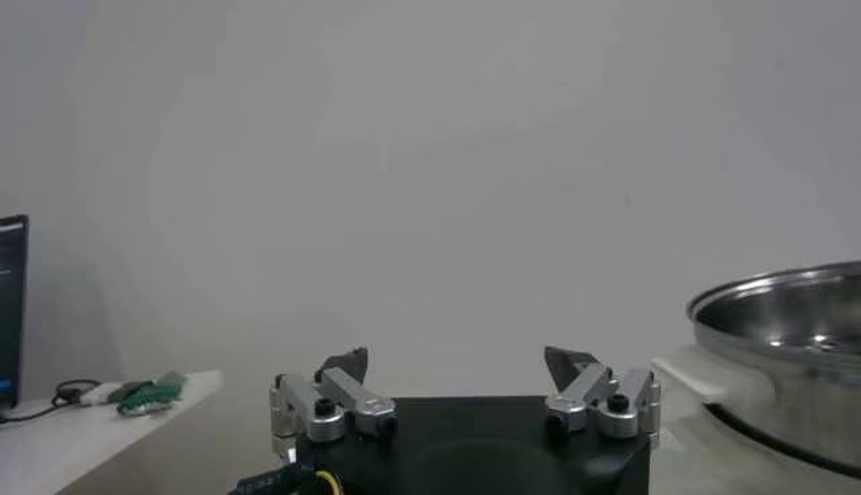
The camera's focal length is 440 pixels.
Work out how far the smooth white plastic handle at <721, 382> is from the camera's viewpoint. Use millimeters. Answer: 304 millimeters.
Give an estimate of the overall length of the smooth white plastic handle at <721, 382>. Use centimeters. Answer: 7.8 centimeters.
